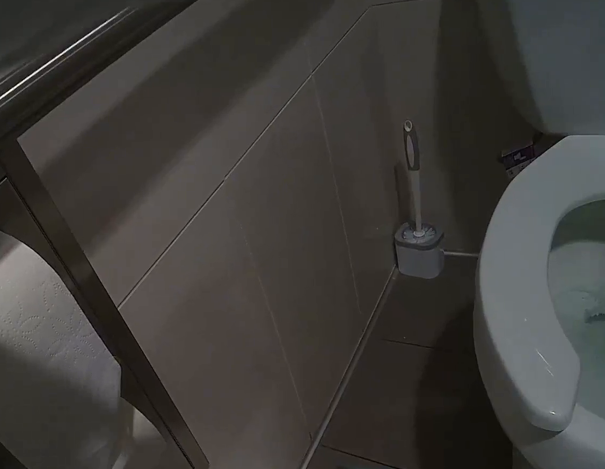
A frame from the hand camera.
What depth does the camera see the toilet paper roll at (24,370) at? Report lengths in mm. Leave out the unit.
346
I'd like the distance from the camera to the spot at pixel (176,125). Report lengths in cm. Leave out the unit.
59.3
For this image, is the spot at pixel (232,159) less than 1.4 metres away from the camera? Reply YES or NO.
YES.
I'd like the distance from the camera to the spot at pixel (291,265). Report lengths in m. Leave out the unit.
0.882
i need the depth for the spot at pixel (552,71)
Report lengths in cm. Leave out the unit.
81.5
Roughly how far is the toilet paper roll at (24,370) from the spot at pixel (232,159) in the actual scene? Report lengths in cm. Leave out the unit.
42.1
